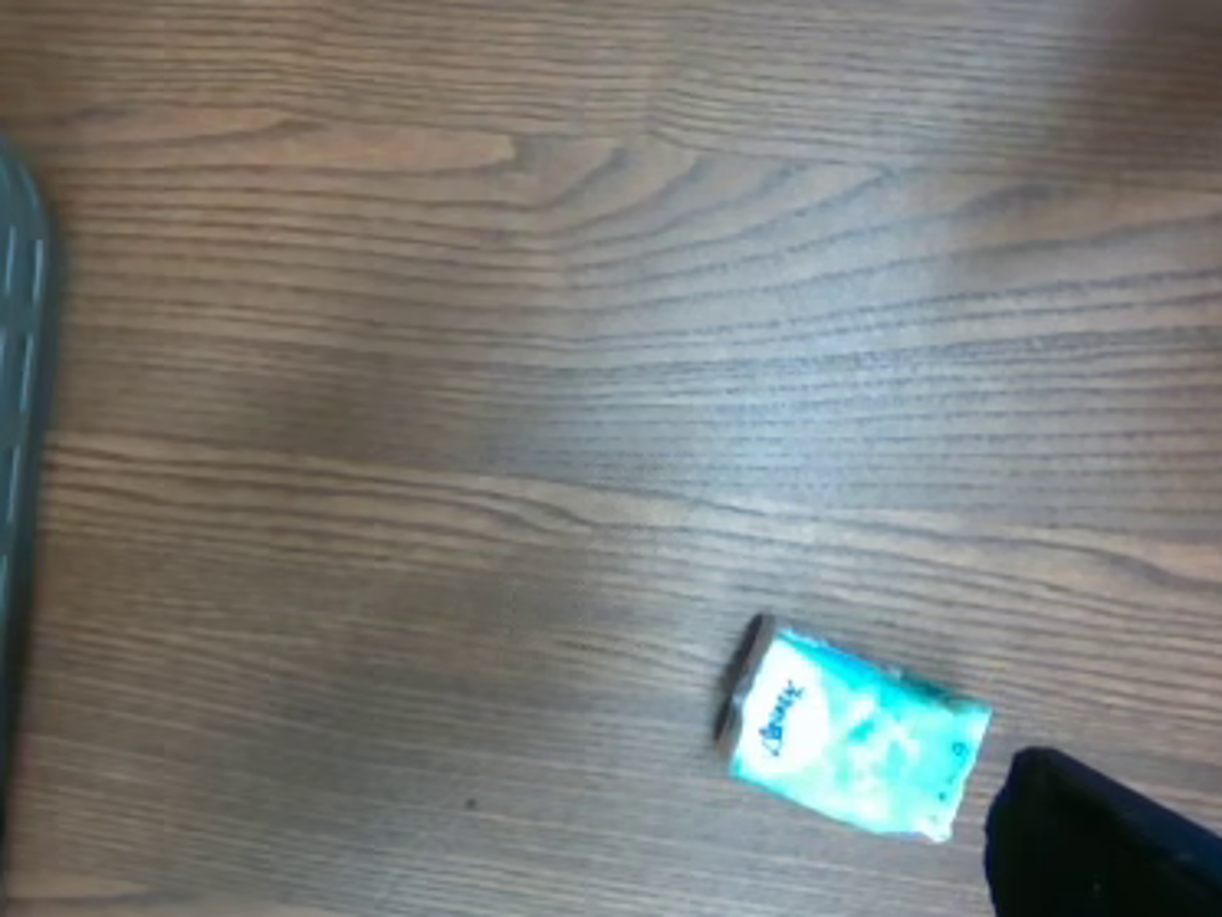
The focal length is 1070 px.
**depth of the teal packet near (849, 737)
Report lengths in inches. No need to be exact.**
13 inches

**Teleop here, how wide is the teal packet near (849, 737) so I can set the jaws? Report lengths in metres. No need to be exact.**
0.05 metres

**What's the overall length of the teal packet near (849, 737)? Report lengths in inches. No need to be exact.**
3 inches

